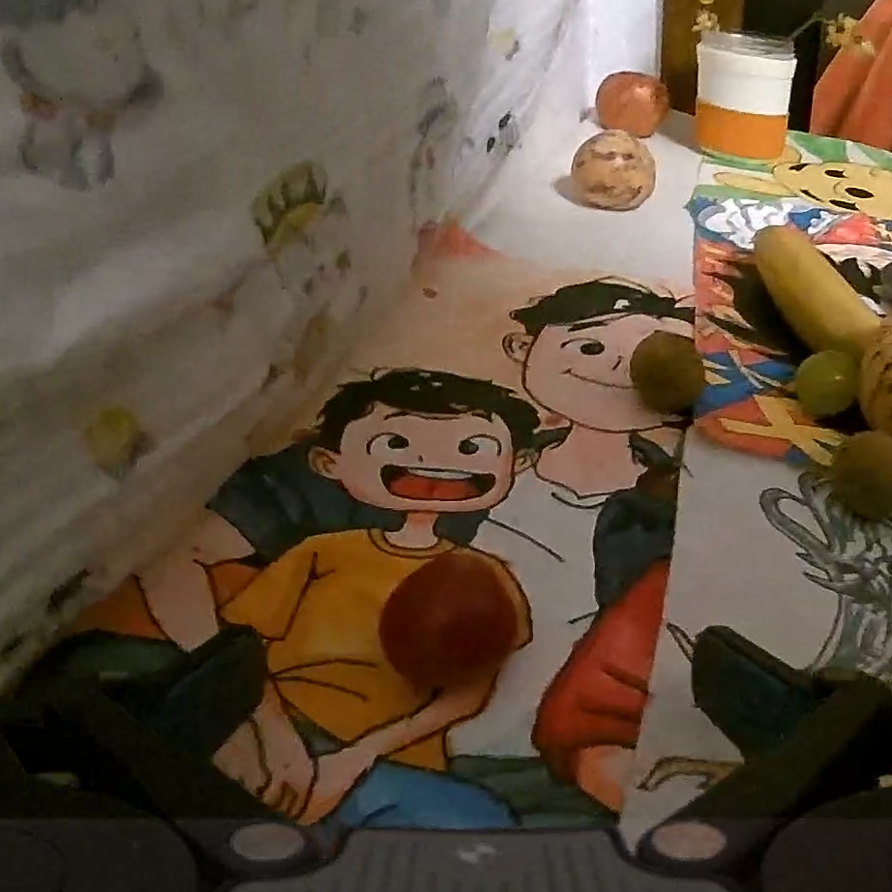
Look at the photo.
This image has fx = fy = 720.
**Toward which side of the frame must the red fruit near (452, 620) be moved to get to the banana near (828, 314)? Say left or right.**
right

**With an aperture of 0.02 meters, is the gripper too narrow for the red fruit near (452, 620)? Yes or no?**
yes

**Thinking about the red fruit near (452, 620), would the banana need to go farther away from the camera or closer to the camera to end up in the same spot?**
closer

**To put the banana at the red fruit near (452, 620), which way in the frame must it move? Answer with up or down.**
down

